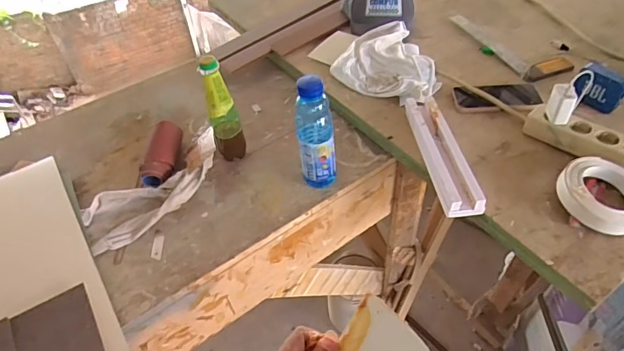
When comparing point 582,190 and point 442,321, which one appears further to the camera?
point 442,321

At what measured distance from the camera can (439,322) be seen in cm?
140.4

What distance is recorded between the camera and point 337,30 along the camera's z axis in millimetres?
1099

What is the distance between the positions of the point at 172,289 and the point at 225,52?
63.0cm

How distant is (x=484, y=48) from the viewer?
3.304 feet

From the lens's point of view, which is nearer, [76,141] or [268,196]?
[268,196]

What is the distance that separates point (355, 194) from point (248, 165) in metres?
0.221

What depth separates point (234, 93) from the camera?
1.004 metres

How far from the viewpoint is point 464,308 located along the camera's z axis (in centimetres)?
138.9

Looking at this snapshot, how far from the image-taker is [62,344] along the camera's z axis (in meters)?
0.597

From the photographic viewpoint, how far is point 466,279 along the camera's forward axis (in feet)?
5.152

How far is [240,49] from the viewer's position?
1074mm

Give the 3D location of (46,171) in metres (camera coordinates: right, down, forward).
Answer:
(-0.519, -0.009, 0.840)

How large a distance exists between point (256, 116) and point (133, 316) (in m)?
0.499

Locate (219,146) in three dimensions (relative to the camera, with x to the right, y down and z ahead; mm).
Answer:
(-186, -58, 865)

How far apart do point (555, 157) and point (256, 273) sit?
0.574 m

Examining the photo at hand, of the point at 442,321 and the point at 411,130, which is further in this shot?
the point at 442,321

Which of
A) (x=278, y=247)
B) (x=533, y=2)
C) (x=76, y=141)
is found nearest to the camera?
(x=278, y=247)

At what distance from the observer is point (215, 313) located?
2.517 feet

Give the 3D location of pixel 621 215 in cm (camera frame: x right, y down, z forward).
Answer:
(46.0, 5.9, 64.1)

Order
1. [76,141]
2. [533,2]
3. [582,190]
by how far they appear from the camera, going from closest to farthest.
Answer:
[582,190] → [76,141] → [533,2]

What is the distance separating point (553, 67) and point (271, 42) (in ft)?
2.141

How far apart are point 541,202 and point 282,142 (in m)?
0.493
